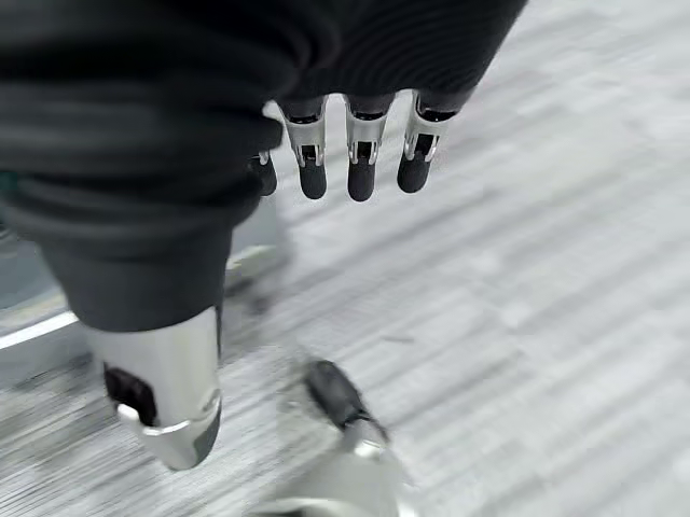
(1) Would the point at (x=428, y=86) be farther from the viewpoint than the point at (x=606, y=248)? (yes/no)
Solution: no
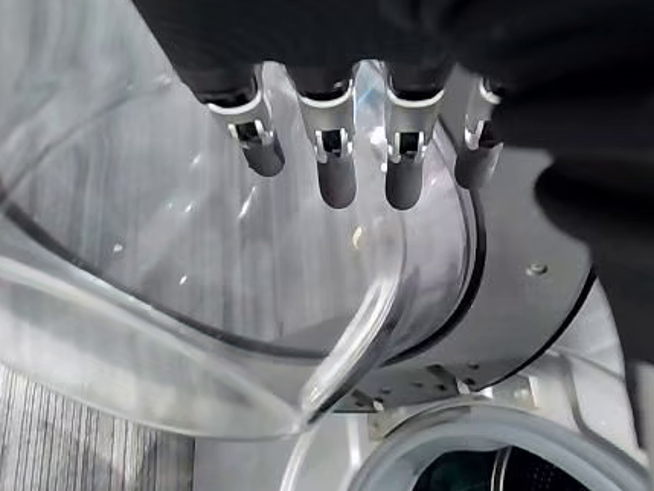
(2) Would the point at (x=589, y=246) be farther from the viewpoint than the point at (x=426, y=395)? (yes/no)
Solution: no
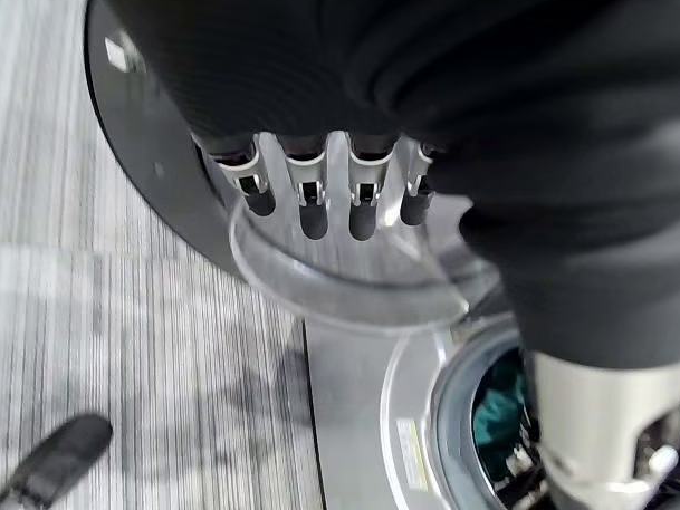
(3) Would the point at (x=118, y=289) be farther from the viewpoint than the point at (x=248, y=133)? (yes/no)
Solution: yes
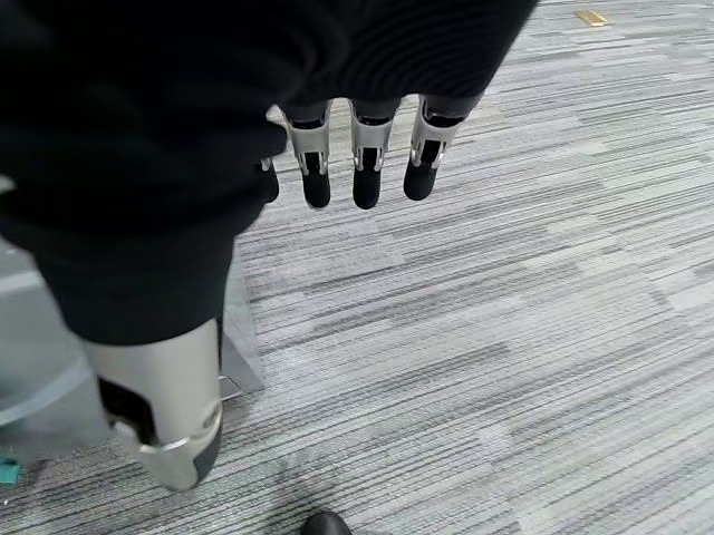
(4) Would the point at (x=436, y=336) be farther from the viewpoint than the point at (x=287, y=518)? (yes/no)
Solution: yes
